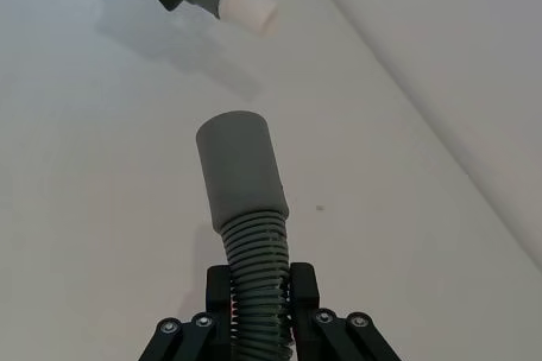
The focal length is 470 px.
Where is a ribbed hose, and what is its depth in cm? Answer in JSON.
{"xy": [254, 236], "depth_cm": 16.7}
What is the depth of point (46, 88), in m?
0.32
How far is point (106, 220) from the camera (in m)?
0.29
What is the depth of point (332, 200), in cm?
33.0
